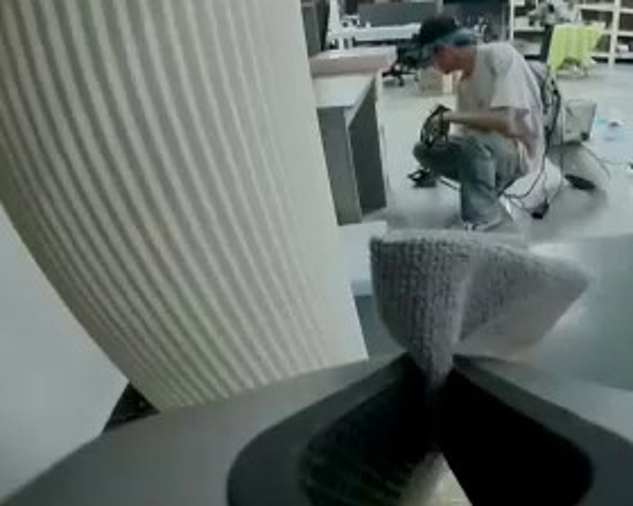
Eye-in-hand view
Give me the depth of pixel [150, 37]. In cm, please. roughly 15.8cm
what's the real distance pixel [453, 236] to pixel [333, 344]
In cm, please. roughly 32.4cm
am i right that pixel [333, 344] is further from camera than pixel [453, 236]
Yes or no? yes
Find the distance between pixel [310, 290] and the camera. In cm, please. roughly 33.4cm
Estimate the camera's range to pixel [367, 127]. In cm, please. roughly 141.3cm
